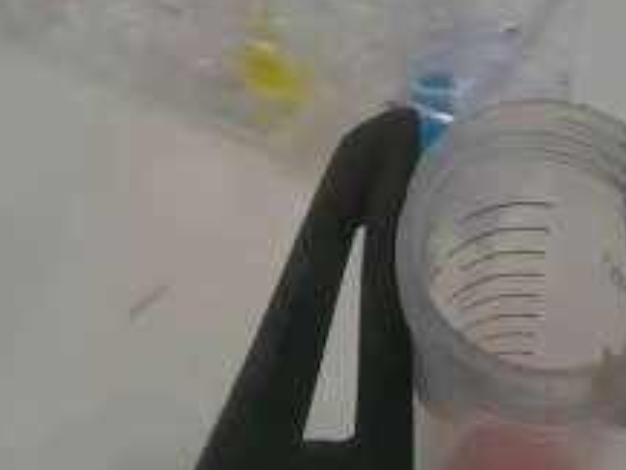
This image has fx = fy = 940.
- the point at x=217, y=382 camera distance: 33 cm
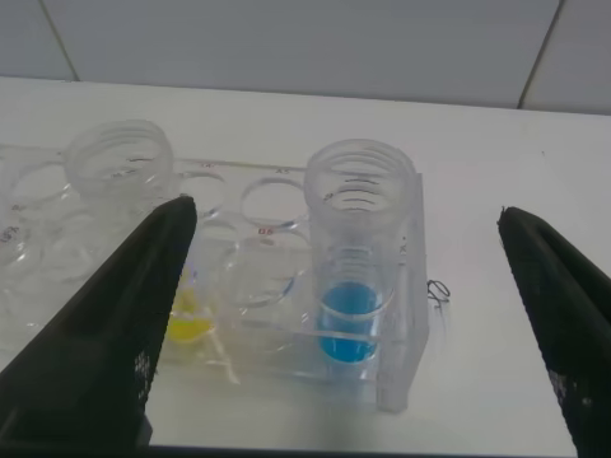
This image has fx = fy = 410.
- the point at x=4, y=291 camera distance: 23 cm
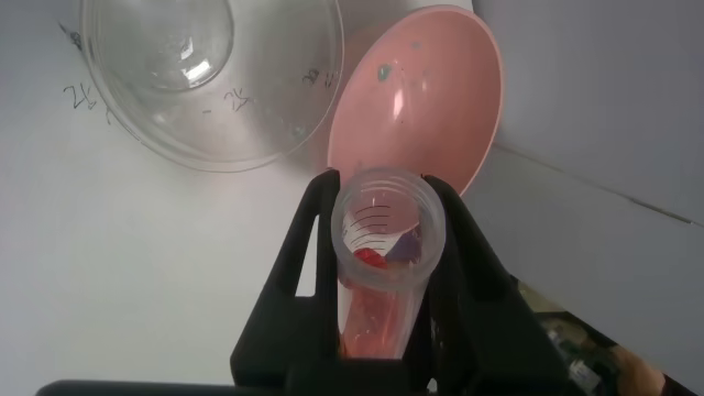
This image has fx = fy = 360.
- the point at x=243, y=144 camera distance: 24 cm
